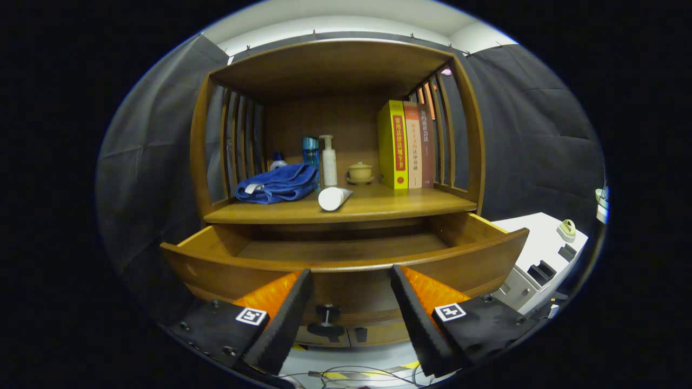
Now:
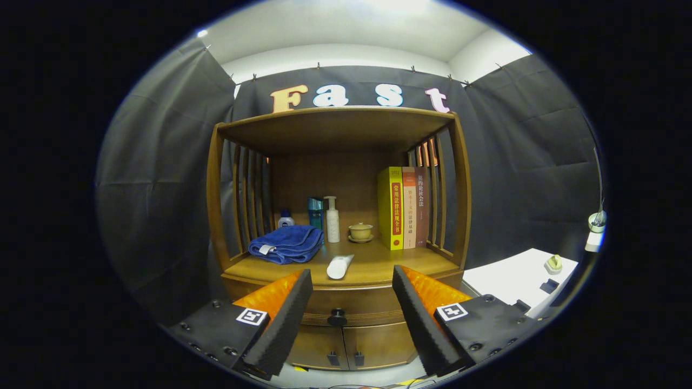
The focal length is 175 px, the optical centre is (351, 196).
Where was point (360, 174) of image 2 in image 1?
[358, 116]
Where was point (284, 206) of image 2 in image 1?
[276, 150]
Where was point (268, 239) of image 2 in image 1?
[256, 178]
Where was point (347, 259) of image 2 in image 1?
[344, 191]
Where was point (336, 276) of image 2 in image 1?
[330, 207]
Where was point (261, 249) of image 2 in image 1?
[247, 189]
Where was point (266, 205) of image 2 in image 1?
[258, 151]
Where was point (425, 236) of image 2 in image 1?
[432, 176]
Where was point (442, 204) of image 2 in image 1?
[449, 136]
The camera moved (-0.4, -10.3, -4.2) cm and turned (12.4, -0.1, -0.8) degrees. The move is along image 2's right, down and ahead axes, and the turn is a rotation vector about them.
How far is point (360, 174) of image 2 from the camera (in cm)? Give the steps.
In image 1: (358, 116)
Lens distortion: too large to triangulate
Depth by eye ≈ 64.6 cm
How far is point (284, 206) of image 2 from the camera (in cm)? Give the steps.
In image 1: (276, 150)
Lens distortion: too large to triangulate
Depth by eye ≈ 64.5 cm
